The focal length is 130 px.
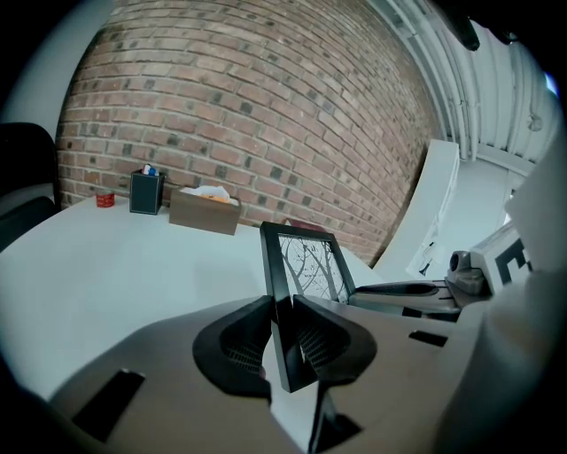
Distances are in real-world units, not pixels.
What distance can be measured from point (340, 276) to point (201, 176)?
1.576 ft

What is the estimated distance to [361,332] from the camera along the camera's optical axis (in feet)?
0.153

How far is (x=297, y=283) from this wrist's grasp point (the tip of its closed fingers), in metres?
0.014

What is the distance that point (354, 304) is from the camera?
0.129m

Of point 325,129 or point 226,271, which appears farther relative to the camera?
point 325,129

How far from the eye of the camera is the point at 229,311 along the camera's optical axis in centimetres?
6.9

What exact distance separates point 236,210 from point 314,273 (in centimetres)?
30.0

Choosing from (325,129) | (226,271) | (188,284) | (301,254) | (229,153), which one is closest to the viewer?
(301,254)

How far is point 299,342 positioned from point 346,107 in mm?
768

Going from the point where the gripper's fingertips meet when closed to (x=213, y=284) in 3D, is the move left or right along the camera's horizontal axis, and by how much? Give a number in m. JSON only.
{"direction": "left", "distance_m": 0.136}

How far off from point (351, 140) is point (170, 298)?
0.797m

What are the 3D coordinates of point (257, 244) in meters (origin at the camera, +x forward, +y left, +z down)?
(0.414, 0.081, 0.056)

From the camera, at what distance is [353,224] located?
759 millimetres

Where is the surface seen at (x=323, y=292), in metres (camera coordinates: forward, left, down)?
(0.127, -0.042, 0.068)

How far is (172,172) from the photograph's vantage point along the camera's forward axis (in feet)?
1.149

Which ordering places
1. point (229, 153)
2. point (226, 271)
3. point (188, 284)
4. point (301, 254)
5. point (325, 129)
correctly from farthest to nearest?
point (325, 129) > point (229, 153) > point (226, 271) > point (188, 284) > point (301, 254)

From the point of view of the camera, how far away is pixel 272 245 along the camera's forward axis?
0.129 metres

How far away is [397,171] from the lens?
0.725 m

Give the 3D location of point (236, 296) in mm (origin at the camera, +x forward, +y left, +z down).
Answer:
(216, 84, 125)

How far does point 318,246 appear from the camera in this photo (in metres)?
0.152

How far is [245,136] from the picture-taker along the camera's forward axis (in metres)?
0.390

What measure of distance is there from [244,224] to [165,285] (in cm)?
37.5

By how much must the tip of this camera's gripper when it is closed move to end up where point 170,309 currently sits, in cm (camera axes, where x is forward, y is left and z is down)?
(2.9, 16.9, 6.6)

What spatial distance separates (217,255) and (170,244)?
113 millimetres

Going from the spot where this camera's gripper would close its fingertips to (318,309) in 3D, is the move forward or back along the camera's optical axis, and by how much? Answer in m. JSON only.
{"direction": "back", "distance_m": 0.031}

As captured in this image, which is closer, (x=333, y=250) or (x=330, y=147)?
(x=333, y=250)

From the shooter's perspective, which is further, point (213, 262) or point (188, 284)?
point (213, 262)
